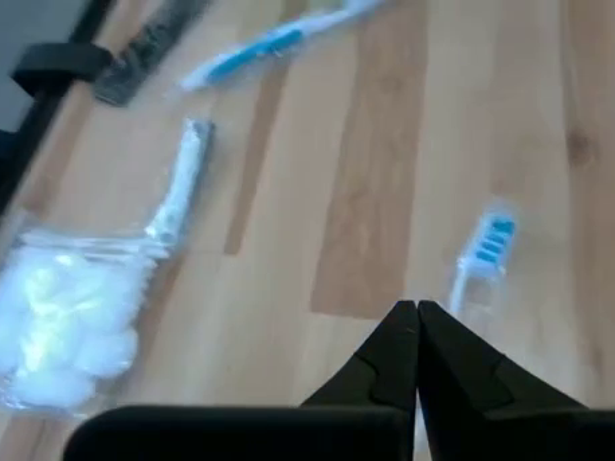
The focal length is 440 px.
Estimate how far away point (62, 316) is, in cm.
20.0
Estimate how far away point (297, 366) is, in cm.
21.0
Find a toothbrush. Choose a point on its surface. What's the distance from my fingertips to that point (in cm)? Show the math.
Where the fingertips would meet: pixel (416, 318), depth ≈ 10.9 cm
Toothbrush: pixel (484, 260), depth ≈ 23.0 cm
Forward = object depth - fingertip depth = 23.0 - 10.9 = 12.1 cm
Right of the fingertips ≈ 4.7 cm
Down from the fingertips ≈ -1.0 cm
Distance = √(forward² + right² + down²) = √(12.1² + 4.7² + (-1.0)²) = 13.0 cm
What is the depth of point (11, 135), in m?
0.27
